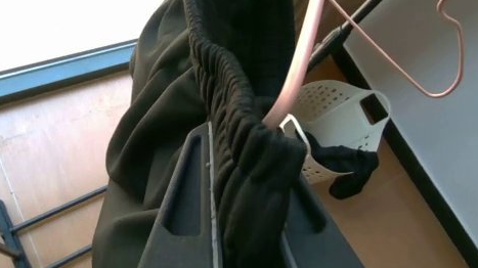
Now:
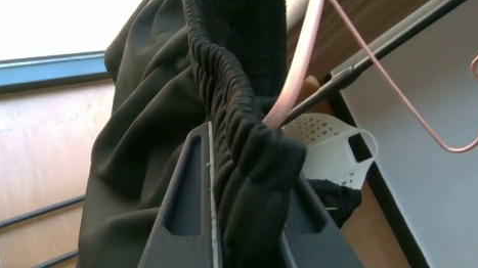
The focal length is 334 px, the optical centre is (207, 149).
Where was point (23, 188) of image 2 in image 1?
[49, 185]
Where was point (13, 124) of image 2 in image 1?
[33, 126]
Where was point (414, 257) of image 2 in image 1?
[441, 214]
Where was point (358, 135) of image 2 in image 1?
[371, 96]
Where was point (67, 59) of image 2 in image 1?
[74, 59]
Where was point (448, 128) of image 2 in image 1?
[466, 78]
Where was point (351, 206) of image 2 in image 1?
[368, 169]
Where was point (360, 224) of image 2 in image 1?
[383, 187]
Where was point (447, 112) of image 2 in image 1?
[463, 61]
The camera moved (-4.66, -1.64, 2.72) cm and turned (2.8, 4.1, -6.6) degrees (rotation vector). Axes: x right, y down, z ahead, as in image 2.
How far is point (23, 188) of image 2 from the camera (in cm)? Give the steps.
In image 1: (49, 185)
Lens distortion: small
Without the rotation = (49, 185) rotated by (-2.8, -4.1, 6.6) degrees = (14, 183)
Shift in x = 14 - 23 = -9 px, too small to triangulate
Estimated depth ≈ 112.6 cm
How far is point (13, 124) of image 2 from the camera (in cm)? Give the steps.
In image 1: (33, 126)
Lens distortion: small
Without the rotation = (33, 126) rotated by (-2.8, -4.1, 6.6) degrees = (5, 120)
Shift in x = 5 - 13 = -8 px, too small to triangulate
Estimated depth ≈ 119.3 cm
